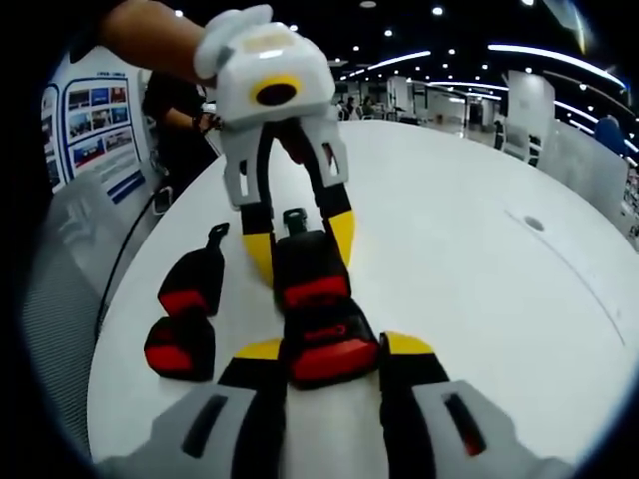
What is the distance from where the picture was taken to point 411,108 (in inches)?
184.27

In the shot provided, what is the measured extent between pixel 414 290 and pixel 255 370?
0.418ft

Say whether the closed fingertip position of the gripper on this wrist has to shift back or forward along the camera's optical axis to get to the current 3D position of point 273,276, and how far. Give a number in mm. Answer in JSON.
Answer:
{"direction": "forward", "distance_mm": 35}

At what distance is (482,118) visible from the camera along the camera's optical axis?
3.562m

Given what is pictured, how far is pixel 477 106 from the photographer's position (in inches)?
138.19

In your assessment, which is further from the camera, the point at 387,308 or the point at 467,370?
the point at 387,308

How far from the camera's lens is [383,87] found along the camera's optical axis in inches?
182.90

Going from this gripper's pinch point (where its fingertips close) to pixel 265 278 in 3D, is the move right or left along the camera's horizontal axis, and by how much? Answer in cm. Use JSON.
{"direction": "left", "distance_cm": 5.7}

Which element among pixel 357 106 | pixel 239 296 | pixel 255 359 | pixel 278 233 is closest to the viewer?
pixel 255 359

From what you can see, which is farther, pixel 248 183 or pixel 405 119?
pixel 405 119

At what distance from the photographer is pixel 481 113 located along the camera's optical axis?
3.513m

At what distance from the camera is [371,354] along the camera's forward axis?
3.89 inches

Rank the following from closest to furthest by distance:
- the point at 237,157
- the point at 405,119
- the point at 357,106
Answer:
the point at 237,157 < the point at 405,119 < the point at 357,106

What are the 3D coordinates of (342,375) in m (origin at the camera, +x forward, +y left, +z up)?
(0.106, -0.009, -0.075)

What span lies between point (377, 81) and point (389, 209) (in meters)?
6.561

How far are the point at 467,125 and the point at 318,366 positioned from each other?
20.949 feet

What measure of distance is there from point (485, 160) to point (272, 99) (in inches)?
26.40

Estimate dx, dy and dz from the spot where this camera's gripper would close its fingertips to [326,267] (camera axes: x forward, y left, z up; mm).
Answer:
(14, 4, 47)

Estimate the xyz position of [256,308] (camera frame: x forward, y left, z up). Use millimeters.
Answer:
(153, 55, -49)

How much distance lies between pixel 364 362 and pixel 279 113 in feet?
0.504

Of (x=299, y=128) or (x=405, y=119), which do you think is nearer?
(x=299, y=128)

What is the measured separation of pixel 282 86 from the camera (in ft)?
0.289

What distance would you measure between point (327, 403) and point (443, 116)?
6429 mm

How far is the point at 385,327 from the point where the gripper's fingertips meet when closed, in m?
0.036

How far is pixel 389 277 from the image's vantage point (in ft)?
0.545

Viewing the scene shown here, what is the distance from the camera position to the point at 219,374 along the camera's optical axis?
0.108 meters

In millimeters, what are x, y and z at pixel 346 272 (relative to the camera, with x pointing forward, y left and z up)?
(138, -13, -18)
